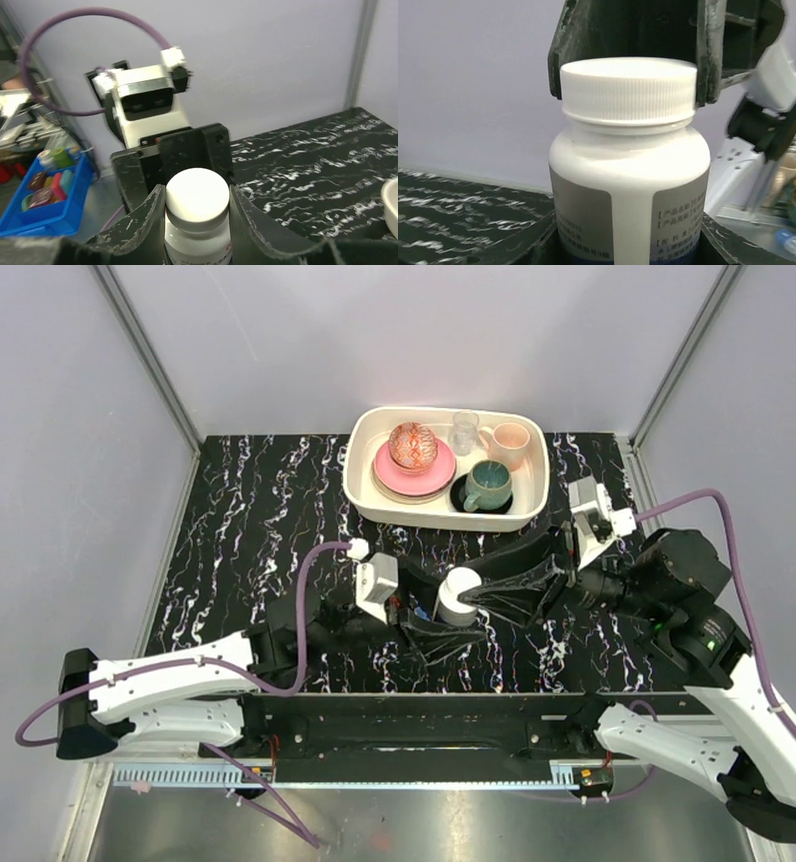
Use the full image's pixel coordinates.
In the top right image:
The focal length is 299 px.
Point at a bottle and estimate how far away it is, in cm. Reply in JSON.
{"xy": [628, 190], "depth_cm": 7.7}
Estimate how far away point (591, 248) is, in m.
0.088
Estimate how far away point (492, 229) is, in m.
0.620
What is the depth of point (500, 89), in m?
0.684
